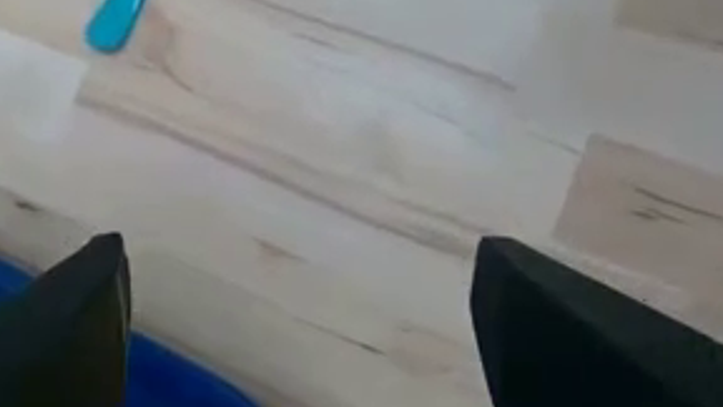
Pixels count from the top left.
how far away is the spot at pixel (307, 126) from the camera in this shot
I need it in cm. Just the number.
34.7
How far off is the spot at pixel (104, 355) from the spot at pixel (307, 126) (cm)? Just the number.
26.4
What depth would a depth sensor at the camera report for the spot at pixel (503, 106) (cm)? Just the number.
33.5
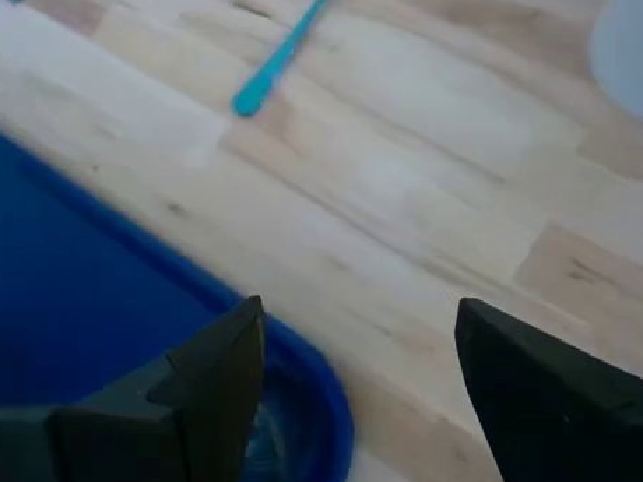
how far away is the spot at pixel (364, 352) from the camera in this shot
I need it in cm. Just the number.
28.1
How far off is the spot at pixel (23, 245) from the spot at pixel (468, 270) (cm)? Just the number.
32.7
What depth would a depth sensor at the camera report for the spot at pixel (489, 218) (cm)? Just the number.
27.9
